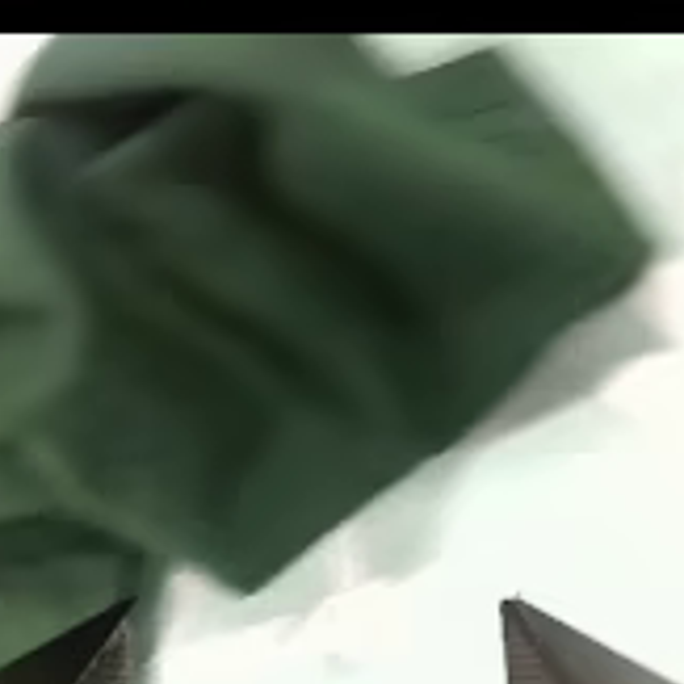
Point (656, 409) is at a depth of 0.213 metres.
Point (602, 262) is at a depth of 0.211 metres.
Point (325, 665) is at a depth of 0.271 metres.
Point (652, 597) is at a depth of 0.221 metres.
